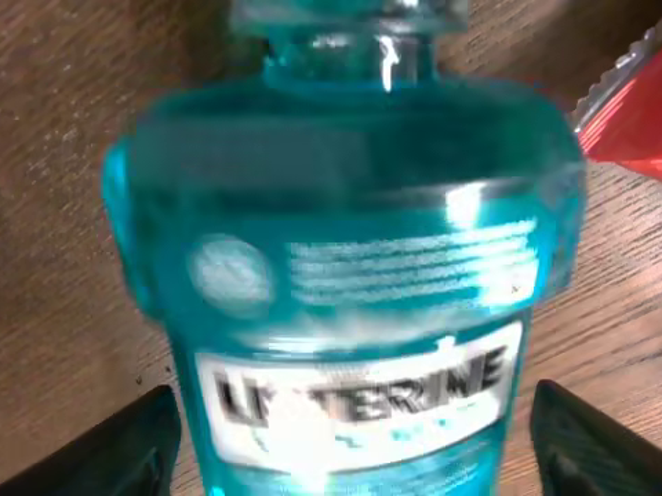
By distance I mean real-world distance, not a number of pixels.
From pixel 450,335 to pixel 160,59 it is 7 centimetres.
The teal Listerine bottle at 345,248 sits 6 centimetres from the camera.
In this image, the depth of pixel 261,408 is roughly 8 centimetres.
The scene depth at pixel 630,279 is 11 centimetres.
